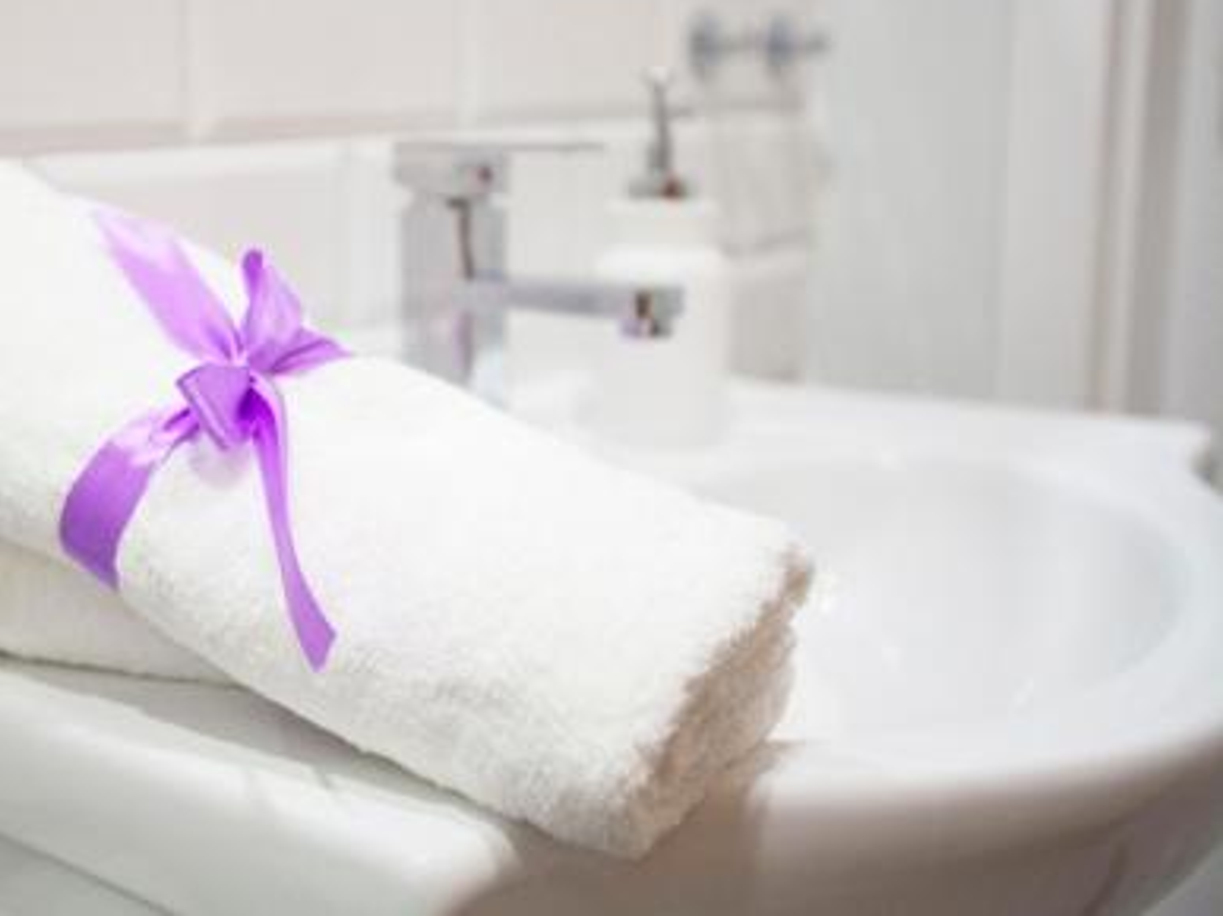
(1) teleop here, will the soap dispenser at pixel column 703, row 326 fit between the pads at 1.4 inches open?
Solution: no
(2) When you look at this photo, can you tell me which of the two, the soap dispenser at pixel column 703, row 326 or the folded white towel at pixel column 387, row 503, is positioned farther away from the camera that took it?
Solution: soap dispenser
(3) How long is the soap dispenser at pixel column 703, row 326 please (inches)? No need to be exact. Leave out the unit.
Solution: 6
